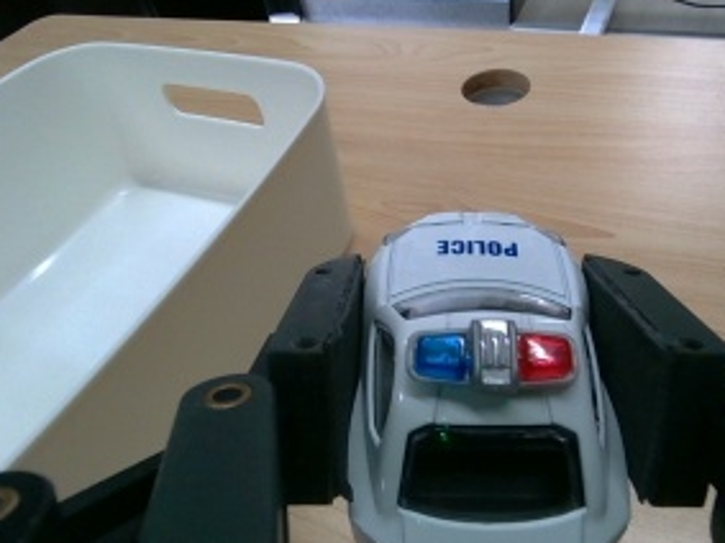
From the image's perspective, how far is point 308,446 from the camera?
75 millimetres

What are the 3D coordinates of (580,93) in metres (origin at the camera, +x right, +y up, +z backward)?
(0.151, 0.123, -0.369)

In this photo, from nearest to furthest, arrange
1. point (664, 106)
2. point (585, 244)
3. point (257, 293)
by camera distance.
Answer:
point (257, 293) < point (585, 244) < point (664, 106)

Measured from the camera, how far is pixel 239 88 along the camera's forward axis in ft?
0.991

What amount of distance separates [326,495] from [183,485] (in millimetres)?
26

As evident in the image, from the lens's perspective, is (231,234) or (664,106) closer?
(231,234)

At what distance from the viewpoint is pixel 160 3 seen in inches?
61.65

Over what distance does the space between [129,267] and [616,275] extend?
310mm

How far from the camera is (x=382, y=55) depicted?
1.504 feet

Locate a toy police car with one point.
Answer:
(485,385)

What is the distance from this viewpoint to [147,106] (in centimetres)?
34.9

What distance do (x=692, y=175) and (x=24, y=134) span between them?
14.99 inches

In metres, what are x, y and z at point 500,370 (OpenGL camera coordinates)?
(0.019, -0.013, -0.074)

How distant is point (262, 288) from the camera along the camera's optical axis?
0.242 meters

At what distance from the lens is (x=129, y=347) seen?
0.180 m

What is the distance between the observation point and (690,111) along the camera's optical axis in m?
0.333

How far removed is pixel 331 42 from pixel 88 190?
0.790 feet

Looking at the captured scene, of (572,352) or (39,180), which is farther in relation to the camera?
(39,180)
